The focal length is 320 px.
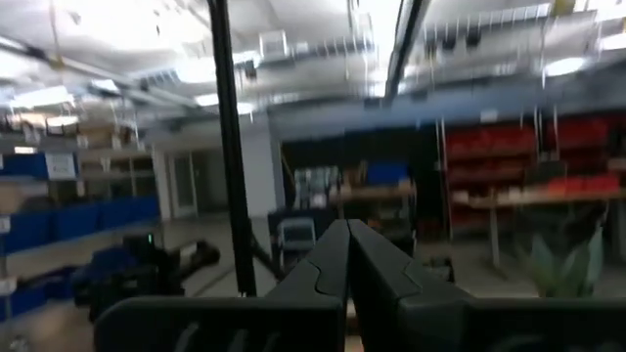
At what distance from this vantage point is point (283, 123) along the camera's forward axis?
16.387 feet

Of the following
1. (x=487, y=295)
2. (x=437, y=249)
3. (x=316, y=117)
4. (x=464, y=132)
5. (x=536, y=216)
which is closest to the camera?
(x=487, y=295)

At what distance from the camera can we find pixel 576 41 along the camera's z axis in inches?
165.36

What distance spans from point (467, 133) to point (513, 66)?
1269mm

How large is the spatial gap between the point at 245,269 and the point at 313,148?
4.177 meters

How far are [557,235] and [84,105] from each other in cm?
538.2

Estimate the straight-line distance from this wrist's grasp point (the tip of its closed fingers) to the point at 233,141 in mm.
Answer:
647

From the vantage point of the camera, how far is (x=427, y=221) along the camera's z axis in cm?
443.0

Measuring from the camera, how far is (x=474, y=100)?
15.013 ft

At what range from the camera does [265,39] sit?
357.5 cm

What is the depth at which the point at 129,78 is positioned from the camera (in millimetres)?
3621

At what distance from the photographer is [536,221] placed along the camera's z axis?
3383 millimetres

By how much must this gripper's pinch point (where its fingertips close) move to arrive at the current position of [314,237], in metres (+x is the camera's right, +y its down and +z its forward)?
(-0.010, 0.514, 2.741)

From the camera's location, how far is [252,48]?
3.670 metres

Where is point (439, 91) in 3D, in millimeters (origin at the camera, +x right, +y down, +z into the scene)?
(1867, -1290, 4691)

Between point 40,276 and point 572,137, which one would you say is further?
point 572,137

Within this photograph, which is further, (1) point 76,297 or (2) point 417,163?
(2) point 417,163

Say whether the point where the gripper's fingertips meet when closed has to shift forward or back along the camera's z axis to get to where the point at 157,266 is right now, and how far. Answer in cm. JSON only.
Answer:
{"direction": "forward", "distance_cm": 65.6}

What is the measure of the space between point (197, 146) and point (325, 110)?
2.008 metres

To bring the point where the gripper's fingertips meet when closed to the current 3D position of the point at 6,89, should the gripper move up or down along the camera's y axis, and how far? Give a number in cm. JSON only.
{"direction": "up", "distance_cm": 91.0}

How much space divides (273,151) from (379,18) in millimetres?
2436

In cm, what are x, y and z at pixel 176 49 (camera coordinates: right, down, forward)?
(-149.0, -139.0, 339.0)

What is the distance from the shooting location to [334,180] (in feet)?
10.780

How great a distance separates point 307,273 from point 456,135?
4728 millimetres

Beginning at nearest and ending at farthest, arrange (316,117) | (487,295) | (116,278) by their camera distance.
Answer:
(116,278)
(487,295)
(316,117)

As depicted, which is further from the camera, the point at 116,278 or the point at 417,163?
the point at 417,163

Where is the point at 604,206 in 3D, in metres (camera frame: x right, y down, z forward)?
(2.883, 0.286, 3.103)
